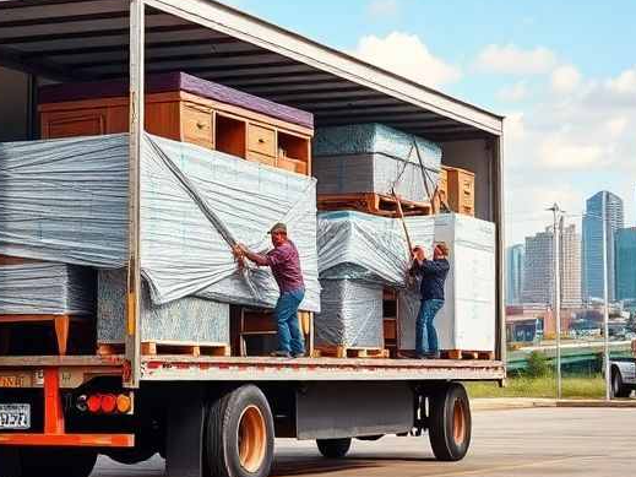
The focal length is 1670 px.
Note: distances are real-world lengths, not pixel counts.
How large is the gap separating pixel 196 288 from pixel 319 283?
268cm

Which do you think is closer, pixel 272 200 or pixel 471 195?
pixel 272 200

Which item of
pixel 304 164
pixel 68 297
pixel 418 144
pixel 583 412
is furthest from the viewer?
pixel 583 412

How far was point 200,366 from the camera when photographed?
12.9 metres

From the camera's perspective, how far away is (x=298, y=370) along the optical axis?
14.6 meters

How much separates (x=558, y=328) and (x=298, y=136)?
30.7 metres

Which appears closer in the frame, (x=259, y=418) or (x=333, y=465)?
(x=259, y=418)

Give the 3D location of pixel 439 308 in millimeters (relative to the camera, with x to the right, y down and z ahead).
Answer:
(1300, 748, 17932)

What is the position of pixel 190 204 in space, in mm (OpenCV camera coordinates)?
(-1004, -270, 13159)

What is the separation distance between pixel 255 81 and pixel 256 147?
1970mm

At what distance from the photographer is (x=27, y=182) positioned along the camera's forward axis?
13.0 meters

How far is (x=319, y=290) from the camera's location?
1539cm

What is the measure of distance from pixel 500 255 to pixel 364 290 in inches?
135

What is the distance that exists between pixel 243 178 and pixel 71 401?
250 centimetres

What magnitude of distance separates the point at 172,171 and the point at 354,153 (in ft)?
15.6

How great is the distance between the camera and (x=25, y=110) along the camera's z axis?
593 inches

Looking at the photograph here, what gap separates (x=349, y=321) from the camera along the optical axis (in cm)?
1619

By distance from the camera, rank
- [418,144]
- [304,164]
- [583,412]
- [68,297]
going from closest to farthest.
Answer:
1. [68,297]
2. [304,164]
3. [418,144]
4. [583,412]

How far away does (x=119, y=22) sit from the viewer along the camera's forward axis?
542 inches

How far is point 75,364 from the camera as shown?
12341 millimetres

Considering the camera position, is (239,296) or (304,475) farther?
(304,475)

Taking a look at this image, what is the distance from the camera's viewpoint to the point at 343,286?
16166mm

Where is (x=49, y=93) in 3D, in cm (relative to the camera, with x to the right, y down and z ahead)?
(-223, -120, 1384)
